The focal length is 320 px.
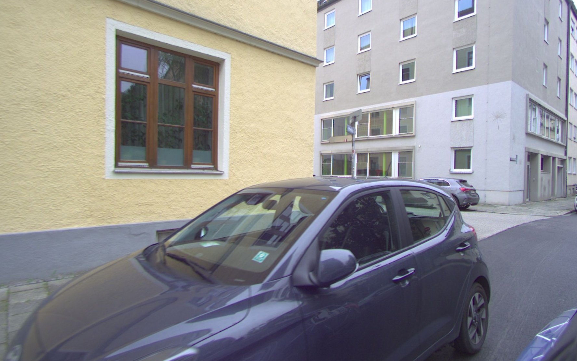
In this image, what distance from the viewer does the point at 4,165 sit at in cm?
390

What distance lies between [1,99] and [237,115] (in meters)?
3.32

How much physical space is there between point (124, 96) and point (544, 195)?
23.8m

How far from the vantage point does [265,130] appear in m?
6.45

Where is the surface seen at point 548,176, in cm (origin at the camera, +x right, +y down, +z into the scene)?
(1633, -25, 2045)

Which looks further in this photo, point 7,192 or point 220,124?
point 220,124

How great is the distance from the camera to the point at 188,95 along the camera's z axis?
18.1 feet

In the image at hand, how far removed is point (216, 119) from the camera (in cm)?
590

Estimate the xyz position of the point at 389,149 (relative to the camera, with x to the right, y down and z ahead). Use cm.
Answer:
(676, -196, 2160)

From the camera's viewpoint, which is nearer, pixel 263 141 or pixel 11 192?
pixel 11 192

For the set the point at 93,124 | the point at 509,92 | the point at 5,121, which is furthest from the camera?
the point at 509,92

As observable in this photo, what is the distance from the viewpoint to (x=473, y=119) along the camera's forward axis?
1760cm

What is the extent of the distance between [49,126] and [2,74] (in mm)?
711

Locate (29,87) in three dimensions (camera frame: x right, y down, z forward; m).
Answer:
(-3.25, -1.13, 4.03)

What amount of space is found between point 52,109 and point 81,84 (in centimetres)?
49

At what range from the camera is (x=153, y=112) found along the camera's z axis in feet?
16.9

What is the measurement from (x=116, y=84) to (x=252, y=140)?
2.50m

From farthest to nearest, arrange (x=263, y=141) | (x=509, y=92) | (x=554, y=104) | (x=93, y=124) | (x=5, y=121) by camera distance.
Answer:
1. (x=554, y=104)
2. (x=509, y=92)
3. (x=263, y=141)
4. (x=93, y=124)
5. (x=5, y=121)

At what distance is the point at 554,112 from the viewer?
2208 centimetres

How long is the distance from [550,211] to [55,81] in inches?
702

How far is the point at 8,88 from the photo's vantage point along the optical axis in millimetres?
3881

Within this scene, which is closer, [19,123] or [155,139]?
[19,123]

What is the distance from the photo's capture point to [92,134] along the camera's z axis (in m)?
4.48
